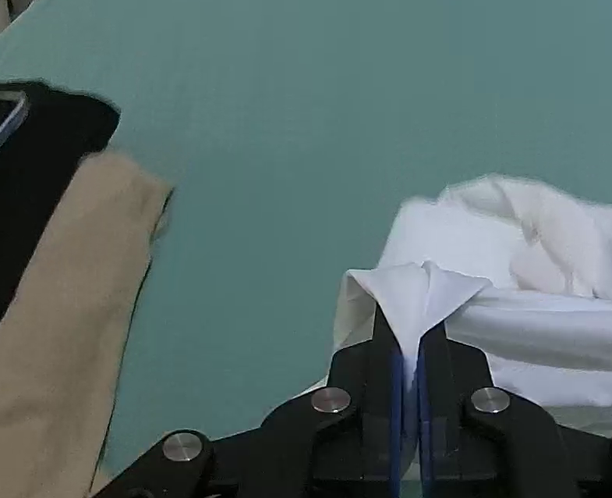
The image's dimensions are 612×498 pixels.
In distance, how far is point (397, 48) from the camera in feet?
1.605

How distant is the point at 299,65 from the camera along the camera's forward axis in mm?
463

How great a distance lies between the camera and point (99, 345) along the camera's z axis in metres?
0.263

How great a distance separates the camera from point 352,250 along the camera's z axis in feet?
1.082

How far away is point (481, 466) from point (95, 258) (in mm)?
259

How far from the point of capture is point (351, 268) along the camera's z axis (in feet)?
1.057

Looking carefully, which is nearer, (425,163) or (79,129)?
(79,129)

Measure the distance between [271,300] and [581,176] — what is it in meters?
0.290

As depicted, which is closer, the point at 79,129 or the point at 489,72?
the point at 79,129

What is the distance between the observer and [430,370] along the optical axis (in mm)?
89

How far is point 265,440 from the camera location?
0.075 m

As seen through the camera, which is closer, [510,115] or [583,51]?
[510,115]

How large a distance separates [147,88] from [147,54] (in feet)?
0.221

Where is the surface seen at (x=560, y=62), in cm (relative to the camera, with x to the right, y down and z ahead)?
(30.5, -22.4, 49.2)

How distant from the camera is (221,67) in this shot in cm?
45.9

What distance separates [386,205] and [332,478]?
29.8 cm

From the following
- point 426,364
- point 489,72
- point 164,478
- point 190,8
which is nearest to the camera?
point 164,478

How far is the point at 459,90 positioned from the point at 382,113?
0.313 ft

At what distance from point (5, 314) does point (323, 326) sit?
7.53 inches

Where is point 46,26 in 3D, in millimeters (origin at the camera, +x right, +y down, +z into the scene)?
(-360, -268, 523)

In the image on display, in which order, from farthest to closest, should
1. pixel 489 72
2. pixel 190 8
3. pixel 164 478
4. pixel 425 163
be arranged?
pixel 190 8
pixel 489 72
pixel 425 163
pixel 164 478

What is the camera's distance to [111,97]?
0.429m

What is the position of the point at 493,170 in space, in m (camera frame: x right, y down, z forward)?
(0.156, -0.064, 0.378)
